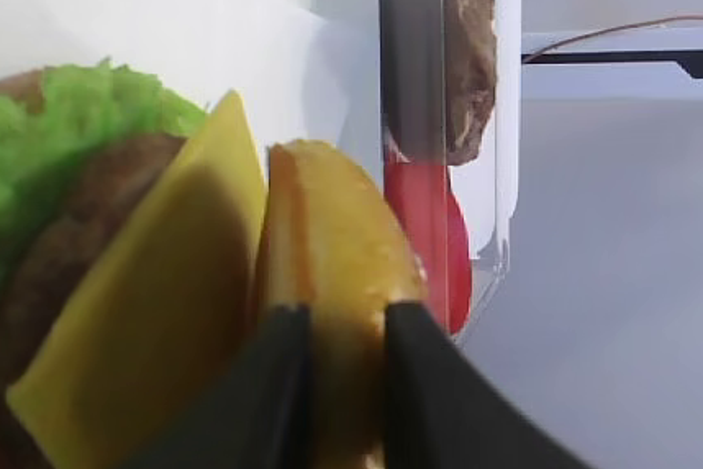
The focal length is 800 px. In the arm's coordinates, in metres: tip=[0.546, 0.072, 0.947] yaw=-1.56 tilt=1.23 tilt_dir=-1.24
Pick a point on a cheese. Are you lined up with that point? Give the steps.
Cheese: pixel (146, 327)
Spot straight below the gripper: (130, 370)
Error right in the picture ≈ 0.003 m
Error up in the picture ≈ 0.007 m
Picture right, in the arm's axes = (cos(yaw), sin(yaw)) = (cos(-1.56), sin(-1.56)) = (0.011, -1.000)
Picture up, in the arm's axes = (-sin(yaw), cos(yaw)) = (1.000, 0.011)
Move = error right × picture right + error up × picture up = 0.003 × (0.011, -1.000) + 0.007 × (1.000, 0.011) = (0.007, -0.003) m
New position = tip + move = (0.546, 0.072) + (0.007, -0.003) = (0.553, 0.069) m
Length of the move = √(0.007² + (-0.003)²) = 0.008 m
Lined up (within 0.02 m)? 0.008 < 0.02, so yes
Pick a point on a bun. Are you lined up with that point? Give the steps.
Bun: pixel (336, 236)
Spot straight below the gripper: (130, 370)
Error right in the picture ≈ 0.006 m
Error up in the picture ≈ 0.023 m
Picture right, in the arm's axes = (cos(yaw), sin(yaw)) = (cos(-1.56), sin(-1.56)) = (0.011, -1.000)
Picture up, in the arm's axes = (-sin(yaw), cos(yaw)) = (1.000, 0.011)
Move = error right × picture right + error up × picture up = 0.006 × (0.011, -1.000) + 0.023 × (1.000, 0.011) = (0.023, -0.006) m
New position = tip + move = (0.546, 0.072) + (0.023, -0.006) = (0.569, 0.066) m
Length of the move = √(0.023² + (-0.006)²) = 0.024 m
Lined up (within 0.02 m)? 0.024 ≥ 0.02, so no
